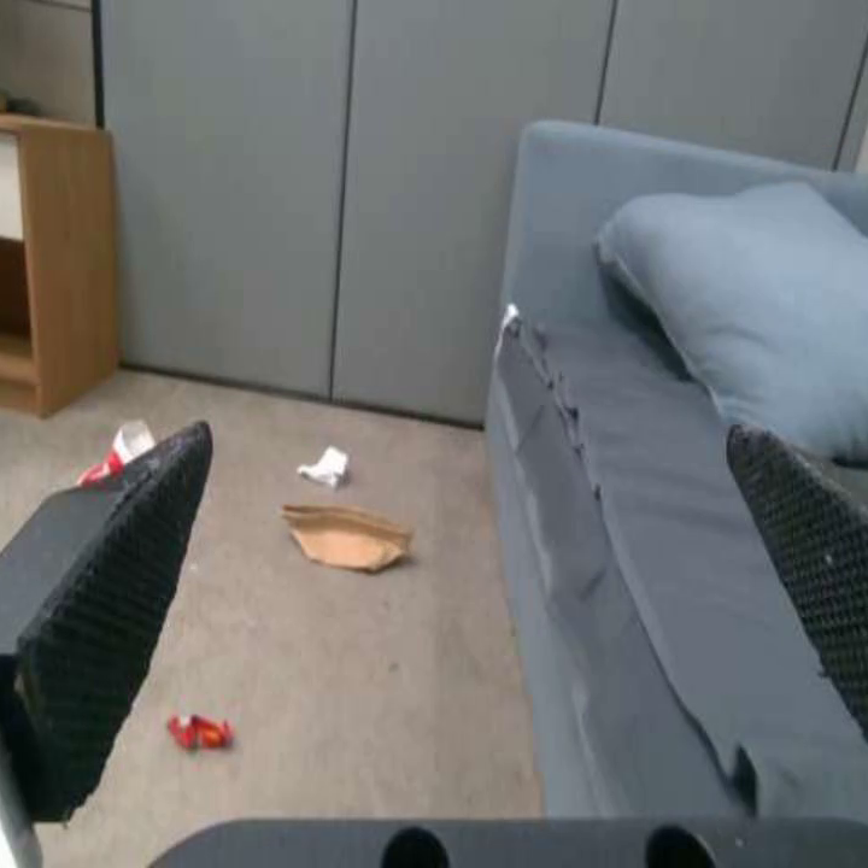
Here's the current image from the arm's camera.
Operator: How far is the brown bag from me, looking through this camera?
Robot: About 96.9 cm.
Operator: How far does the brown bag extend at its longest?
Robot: Best guess, 19.7 cm.
